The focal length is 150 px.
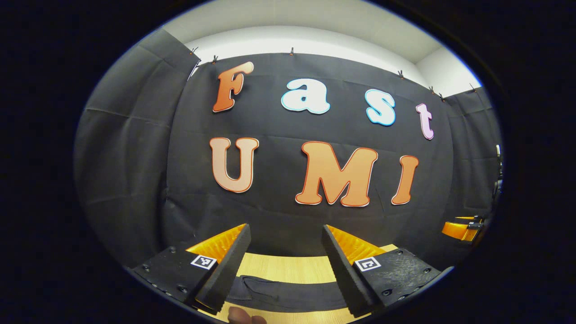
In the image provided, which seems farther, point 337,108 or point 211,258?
point 337,108

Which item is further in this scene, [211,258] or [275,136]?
[275,136]

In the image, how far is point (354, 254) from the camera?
80 millimetres

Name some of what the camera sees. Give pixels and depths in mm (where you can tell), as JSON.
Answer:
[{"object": "person", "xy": [238, 317]}, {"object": "jeans", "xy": [288, 294]}, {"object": "pale wooden desk", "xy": [283, 267], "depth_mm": 585}]

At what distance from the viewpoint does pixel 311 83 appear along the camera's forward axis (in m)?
0.635

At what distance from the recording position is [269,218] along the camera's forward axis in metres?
0.703

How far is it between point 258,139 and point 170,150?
57.8 centimetres

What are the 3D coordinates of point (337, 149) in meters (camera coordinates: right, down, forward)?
(0.226, -0.081, 0.618)

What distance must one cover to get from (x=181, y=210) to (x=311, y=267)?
2.867 ft

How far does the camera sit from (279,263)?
0.630 m

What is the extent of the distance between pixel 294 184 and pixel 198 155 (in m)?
0.584

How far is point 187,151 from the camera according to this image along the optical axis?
0.709m

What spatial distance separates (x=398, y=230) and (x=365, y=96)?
0.932 meters

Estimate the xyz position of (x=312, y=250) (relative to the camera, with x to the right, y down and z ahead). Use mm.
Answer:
(143, 563, 691)

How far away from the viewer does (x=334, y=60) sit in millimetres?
602

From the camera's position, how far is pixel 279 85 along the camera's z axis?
65.5 centimetres

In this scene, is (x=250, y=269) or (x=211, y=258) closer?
(x=211, y=258)

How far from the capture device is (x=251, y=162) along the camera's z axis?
0.687 meters
